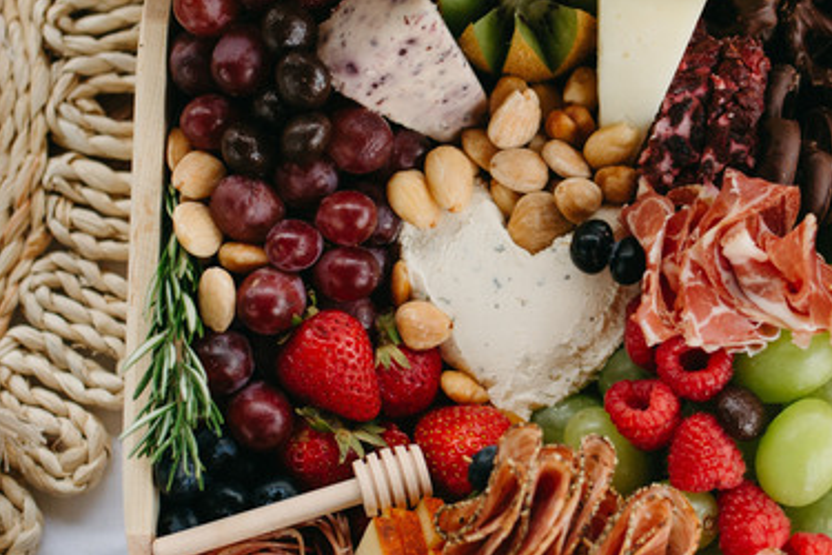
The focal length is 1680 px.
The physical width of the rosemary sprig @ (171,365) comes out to 2.8 cm.
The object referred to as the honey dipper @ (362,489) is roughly 10.1 cm long.
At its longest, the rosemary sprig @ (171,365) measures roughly 10.5 cm.
